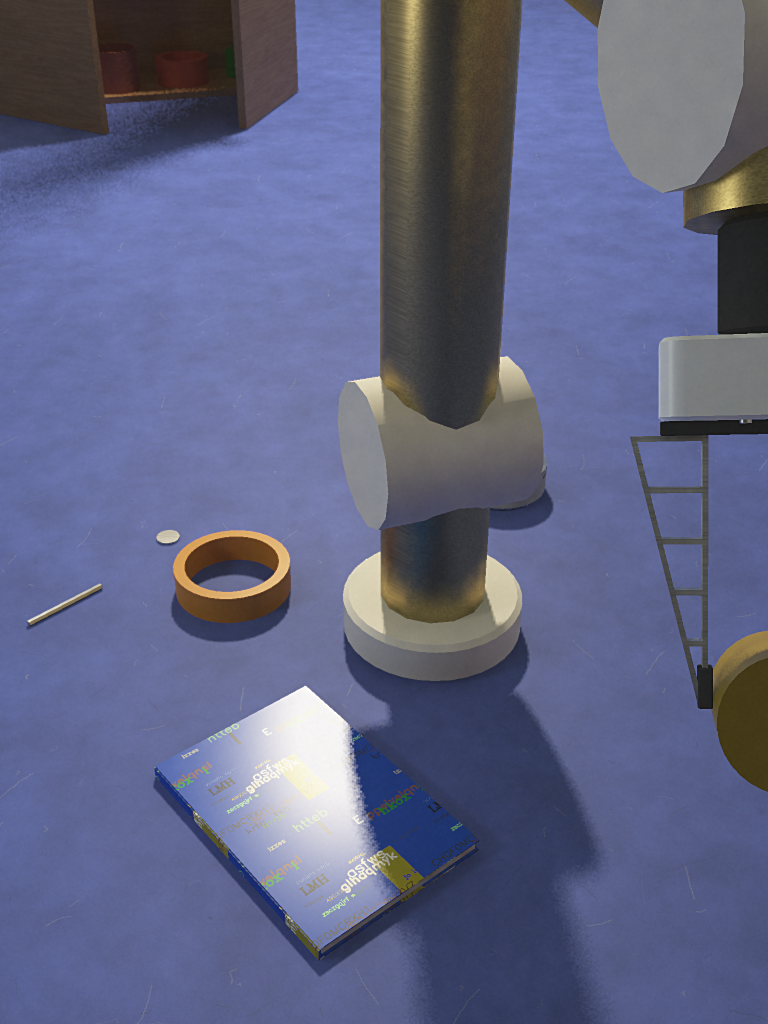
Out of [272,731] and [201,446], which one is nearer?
[272,731]

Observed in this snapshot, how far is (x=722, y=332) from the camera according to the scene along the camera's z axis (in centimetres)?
47.9

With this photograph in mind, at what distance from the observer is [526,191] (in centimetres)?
178.6

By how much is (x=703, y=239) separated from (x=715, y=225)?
119.8cm

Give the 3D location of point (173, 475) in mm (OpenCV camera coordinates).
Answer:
(-198, -34, 1100)

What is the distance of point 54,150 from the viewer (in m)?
1.95

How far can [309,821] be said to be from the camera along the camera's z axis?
0.74 meters

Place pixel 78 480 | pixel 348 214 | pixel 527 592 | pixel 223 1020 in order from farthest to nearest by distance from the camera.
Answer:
pixel 348 214 → pixel 78 480 → pixel 527 592 → pixel 223 1020

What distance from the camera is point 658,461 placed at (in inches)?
44.23

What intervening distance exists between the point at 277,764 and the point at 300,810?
4.4 cm

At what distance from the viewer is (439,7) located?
2.063 ft

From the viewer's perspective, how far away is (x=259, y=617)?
0.92m

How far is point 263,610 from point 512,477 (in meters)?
0.24

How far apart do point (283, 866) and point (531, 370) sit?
71.9cm

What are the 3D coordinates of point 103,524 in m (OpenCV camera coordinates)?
(-0.248, 0.011, 1.031)

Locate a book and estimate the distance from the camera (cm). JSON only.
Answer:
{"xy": [315, 818], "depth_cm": 74.0}

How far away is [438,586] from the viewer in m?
0.84

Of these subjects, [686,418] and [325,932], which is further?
[325,932]
